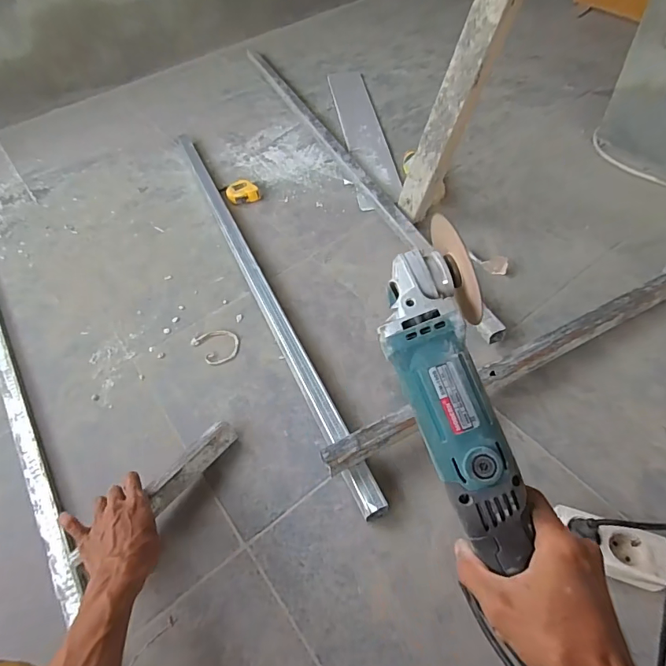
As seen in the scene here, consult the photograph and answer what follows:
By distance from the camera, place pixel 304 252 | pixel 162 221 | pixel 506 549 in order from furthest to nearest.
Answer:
pixel 162 221 > pixel 304 252 > pixel 506 549

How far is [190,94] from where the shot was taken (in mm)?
1483

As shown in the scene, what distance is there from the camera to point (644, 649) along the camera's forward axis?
484 millimetres

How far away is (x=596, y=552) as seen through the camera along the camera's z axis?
0.306 metres

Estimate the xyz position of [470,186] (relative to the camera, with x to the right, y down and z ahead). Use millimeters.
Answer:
(324, -347, 1040)

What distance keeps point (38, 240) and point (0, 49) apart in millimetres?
732

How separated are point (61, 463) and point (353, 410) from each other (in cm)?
45.6

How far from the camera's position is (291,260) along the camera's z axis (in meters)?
0.941

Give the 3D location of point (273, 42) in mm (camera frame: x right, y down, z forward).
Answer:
(-228, -1116, 1691)

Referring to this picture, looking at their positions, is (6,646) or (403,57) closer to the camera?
(6,646)

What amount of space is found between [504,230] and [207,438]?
724 mm

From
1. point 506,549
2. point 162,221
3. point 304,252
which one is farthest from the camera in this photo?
point 162,221

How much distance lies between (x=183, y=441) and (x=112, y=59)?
145.3 centimetres

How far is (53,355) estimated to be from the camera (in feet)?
2.685

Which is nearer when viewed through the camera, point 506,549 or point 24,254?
point 506,549

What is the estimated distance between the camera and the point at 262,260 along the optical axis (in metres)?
0.956

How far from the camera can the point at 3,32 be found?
129.2cm

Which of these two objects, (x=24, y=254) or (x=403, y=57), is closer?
(x=24, y=254)

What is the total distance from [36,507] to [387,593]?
502mm

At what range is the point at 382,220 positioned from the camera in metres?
0.965

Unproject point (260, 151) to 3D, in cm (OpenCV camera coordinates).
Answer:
(-20.0, -50.4, 122.3)

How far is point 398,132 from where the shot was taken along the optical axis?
1.228 metres

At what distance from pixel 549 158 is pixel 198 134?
3.169ft
